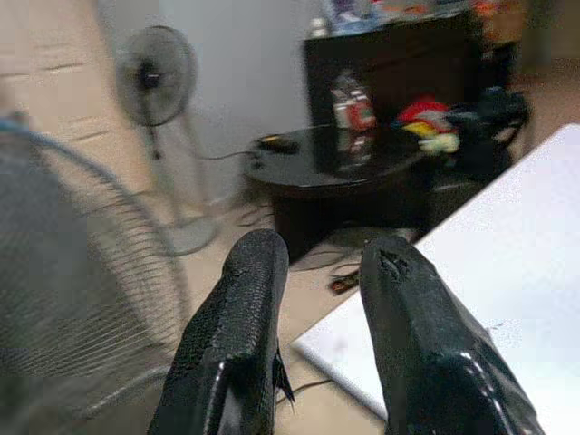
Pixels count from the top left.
Question: Is the point at 542,329 at a shallower depth than the point at 446,253? Answer yes or no.
Answer: Yes

Question: Under 15 cm from the camera, the point at 52,218? Answer yes or no.
Answer: No

Question: What distance is the point at 538,288 from the camera at (centimetres)?
Answer: 32.5

Question: Estimate depth: the point at 516,310. Measure in centimetres.
Answer: 30.6

Question: Find the distance between the point at 401,298 and the camera. Measure in centimetres.
Answer: 7.0

Question: Please give distance of the point at 538,288 from the point at 401,298. Measure in centimetres.
Answer: 32.7

Question: Give me the depth of the point at 556,309. Measure in centimetres.
Answer: 30.2

